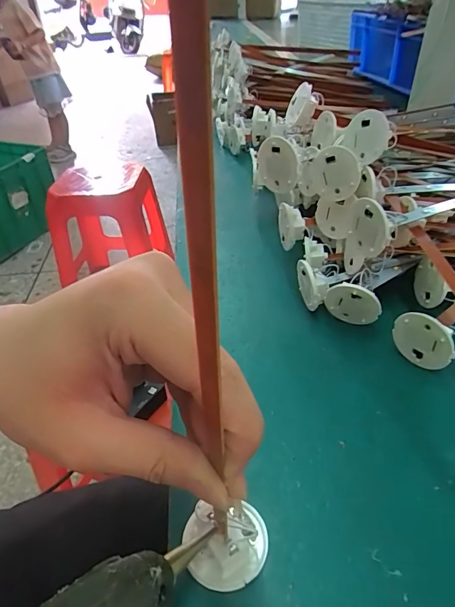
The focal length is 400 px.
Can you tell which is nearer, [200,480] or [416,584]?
[200,480]

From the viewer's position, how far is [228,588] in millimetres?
172

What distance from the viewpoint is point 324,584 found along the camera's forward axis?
0.571ft

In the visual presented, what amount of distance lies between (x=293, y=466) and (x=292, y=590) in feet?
0.185

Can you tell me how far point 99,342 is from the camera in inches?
5.11

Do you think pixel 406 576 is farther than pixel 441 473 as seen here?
No

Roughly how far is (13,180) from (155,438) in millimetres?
2119

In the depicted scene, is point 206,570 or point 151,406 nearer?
point 206,570

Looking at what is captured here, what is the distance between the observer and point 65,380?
13.4cm

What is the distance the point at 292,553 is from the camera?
185mm

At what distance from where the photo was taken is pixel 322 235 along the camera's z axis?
1.091 feet

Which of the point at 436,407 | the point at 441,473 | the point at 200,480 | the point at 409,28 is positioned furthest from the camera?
the point at 409,28

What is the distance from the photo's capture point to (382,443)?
0.223 meters

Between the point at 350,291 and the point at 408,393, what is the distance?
7.4 cm

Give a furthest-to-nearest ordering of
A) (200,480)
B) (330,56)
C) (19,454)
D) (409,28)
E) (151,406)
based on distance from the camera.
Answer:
(19,454) → (330,56) → (409,28) → (151,406) → (200,480)

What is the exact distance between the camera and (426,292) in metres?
0.301

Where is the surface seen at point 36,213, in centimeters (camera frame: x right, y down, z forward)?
(-92.6, -43.6, 194.7)

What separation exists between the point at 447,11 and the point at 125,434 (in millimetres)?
531

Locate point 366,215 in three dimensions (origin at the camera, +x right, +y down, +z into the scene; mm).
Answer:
(91, -57, 262)

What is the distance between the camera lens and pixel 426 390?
246mm

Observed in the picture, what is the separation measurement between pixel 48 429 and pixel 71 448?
0.40 inches

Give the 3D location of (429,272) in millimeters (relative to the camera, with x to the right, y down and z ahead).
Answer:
(150, -23, 298)

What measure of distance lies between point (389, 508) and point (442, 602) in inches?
1.55
